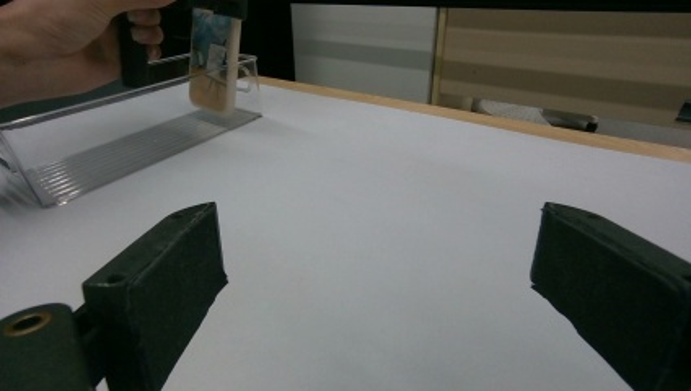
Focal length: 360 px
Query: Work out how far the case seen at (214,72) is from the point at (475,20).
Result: 120.9 cm
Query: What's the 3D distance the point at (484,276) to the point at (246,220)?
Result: 17.3 cm
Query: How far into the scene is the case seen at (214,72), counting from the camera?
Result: 41.0 cm
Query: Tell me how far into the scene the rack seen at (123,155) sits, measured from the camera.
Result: 35.9 cm
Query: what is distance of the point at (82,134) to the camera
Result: 37.0 cm
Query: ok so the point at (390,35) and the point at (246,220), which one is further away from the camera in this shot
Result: The point at (390,35)
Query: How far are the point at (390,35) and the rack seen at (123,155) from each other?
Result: 135.9 cm
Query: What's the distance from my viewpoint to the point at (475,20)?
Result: 130.6 cm
